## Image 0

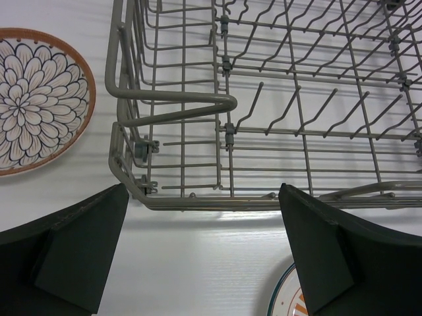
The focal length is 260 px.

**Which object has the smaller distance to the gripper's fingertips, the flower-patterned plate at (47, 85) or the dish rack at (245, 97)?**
the dish rack

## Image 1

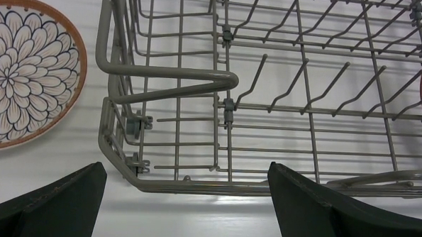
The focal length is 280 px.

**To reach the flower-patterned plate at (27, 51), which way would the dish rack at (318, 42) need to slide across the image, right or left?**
left

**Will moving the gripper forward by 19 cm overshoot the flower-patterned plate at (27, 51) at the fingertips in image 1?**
no

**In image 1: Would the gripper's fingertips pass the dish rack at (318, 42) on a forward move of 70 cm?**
yes

